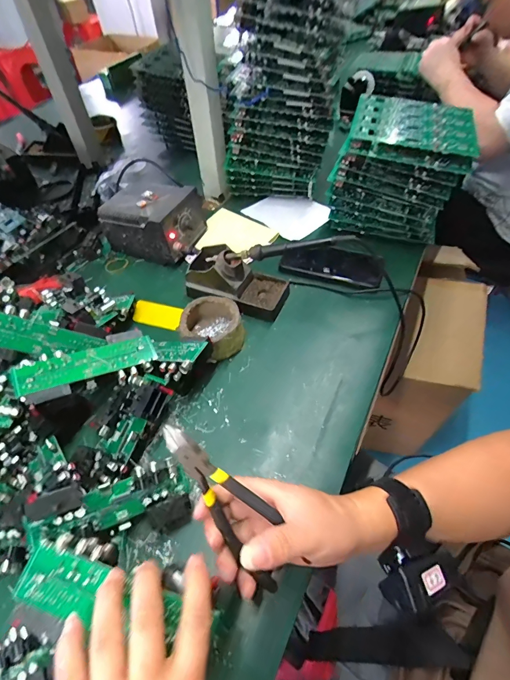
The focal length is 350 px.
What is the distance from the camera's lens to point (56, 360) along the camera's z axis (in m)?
0.385

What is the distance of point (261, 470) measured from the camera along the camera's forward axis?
387 mm

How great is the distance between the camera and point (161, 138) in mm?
864

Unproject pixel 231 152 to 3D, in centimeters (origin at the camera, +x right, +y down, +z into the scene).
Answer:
(-4.3, -34.7, 64.6)

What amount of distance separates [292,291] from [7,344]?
381mm

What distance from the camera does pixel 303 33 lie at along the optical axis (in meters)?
0.509

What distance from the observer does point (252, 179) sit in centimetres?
67.8

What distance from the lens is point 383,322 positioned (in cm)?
51.4

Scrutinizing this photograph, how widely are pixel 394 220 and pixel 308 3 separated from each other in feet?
1.104

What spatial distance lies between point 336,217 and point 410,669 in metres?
0.602

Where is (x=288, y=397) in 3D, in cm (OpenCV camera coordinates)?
(4.3, 7.4, 44.4)

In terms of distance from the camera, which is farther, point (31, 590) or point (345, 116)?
point (345, 116)

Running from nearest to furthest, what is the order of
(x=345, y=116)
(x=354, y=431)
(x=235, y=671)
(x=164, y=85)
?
(x=235, y=671) < (x=354, y=431) < (x=164, y=85) < (x=345, y=116)

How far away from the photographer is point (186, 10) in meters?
0.503

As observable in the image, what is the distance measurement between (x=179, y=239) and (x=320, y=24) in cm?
37.7

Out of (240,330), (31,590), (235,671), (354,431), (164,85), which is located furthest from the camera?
(164,85)

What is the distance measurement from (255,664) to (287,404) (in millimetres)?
247

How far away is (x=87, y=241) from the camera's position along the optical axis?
616mm

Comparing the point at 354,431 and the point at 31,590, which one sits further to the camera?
the point at 354,431

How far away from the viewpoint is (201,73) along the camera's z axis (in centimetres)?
54.8

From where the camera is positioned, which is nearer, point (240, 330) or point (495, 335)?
point (240, 330)

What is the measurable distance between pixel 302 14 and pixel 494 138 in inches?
19.70

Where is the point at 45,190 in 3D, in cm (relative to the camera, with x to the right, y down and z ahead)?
(-48.7, -34.8, 80.9)
